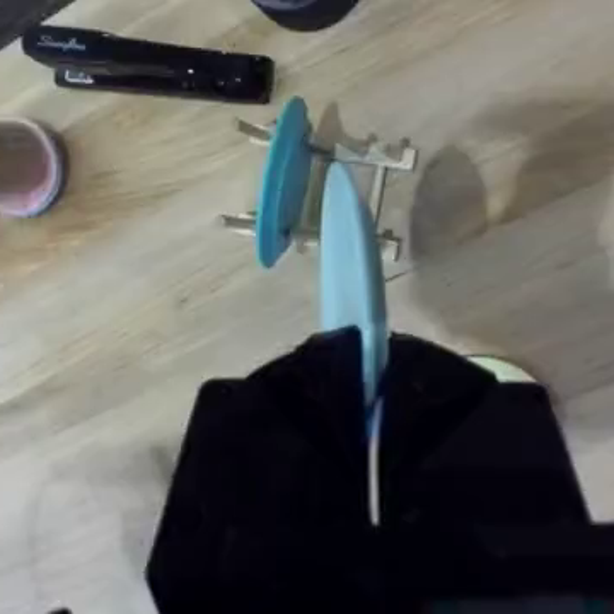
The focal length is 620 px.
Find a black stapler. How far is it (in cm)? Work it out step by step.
Pixel: (106, 62)
Endpoints: (24, 52), (272, 80)
Apparent size = √((272 − 24)² + (80 − 52)²) = 250 px
Physical size ≈ 18.1 cm
Distance from the camera = focal length × physical size / apparent size = 620 × 18.1 / 250 = 44.9 cm
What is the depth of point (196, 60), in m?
0.451
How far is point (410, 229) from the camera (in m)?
0.465
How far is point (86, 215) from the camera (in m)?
0.524
